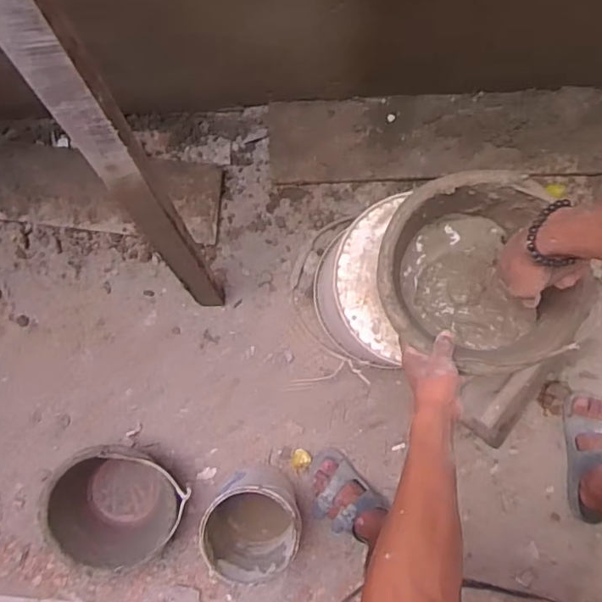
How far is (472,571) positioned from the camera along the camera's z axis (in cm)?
109.8

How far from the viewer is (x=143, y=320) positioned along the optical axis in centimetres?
115.3

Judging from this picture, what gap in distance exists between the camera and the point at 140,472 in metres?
1.137

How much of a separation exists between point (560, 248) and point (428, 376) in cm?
20.7

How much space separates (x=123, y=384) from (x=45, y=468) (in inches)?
9.05

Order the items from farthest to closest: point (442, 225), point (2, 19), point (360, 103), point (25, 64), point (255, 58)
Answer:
point (360, 103) → point (255, 58) → point (442, 225) → point (25, 64) → point (2, 19)

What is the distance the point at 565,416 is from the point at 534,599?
1.251 feet

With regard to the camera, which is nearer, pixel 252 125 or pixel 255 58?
pixel 255 58

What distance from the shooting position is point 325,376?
1132 millimetres

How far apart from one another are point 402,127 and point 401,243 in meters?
0.540

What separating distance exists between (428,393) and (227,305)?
637mm

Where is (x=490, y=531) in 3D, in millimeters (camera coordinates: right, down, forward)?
(394, 479, 1105)

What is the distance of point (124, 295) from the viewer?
1.153 metres

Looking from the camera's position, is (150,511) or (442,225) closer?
(442,225)

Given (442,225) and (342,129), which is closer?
(442,225)

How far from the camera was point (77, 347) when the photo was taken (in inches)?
44.95

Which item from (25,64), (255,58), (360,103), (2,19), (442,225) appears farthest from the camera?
(360,103)

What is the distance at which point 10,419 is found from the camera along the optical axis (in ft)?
3.709

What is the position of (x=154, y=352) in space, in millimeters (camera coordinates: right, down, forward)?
(-316, 111, 1148)

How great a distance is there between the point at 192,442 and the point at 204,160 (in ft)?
1.993

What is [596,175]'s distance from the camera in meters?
1.123

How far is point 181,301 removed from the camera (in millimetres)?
1154

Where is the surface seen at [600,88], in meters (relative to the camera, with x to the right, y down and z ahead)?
(0.618, -0.438, 1.095)
